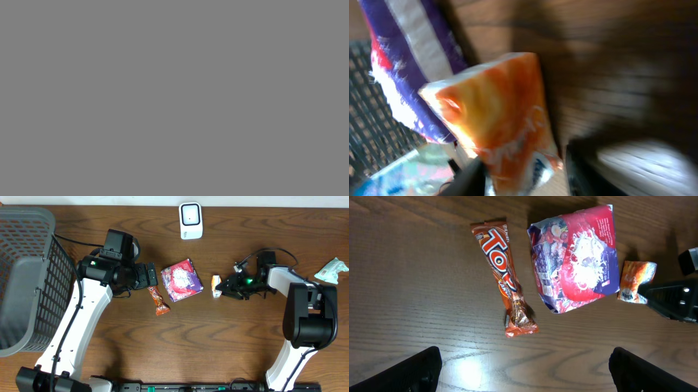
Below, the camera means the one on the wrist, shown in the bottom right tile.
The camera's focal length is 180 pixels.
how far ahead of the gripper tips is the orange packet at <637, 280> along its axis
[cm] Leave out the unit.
22.0
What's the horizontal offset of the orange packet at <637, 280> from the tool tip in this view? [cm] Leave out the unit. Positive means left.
-19.9
